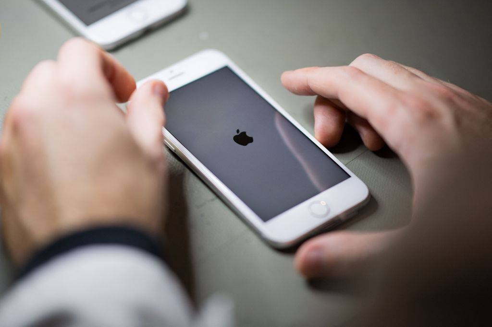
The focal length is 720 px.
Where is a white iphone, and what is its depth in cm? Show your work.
Location: (254, 151)
Edge pixels: (164, 69), (333, 224)
Size in pixels = sqrt((333 - 164)^2 + (224 - 69)^2) = 229 px
True size: about 13.1 cm
Distance from the camera = focal length * true size / size in pixels = 720 * 13.1 / 229 = 41.2 cm
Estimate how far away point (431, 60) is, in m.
0.48
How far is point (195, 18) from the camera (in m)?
0.50
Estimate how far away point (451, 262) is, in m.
0.35
